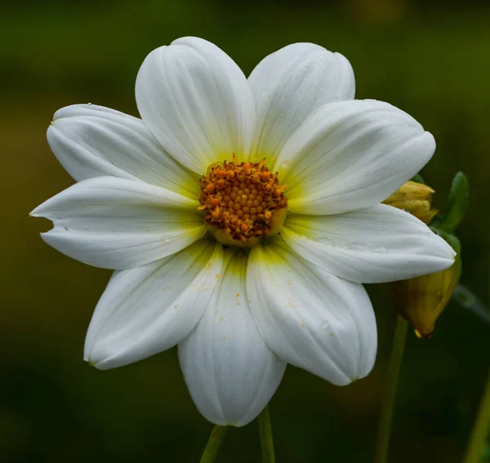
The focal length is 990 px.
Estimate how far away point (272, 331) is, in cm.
19.8
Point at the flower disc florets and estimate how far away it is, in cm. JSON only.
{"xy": [242, 202], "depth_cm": 21.9}
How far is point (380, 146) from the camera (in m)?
0.203
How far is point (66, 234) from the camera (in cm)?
19.7
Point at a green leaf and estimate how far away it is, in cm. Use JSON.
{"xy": [456, 203], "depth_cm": 23.2}
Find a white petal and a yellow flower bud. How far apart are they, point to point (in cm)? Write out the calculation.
White petal: at (229, 353), depth ≈ 19.5 cm
Yellow flower bud: at (424, 287), depth ≈ 21.4 cm
Gap in the image plane ≈ 4.3 cm
Depth gap = 21.4 - 19.5 = 1.9 cm
Distance = sqrt(gap in the image plane^2 + depth gap^2) = sqrt(4.3^2 + 1.9^2) = 4.7 cm
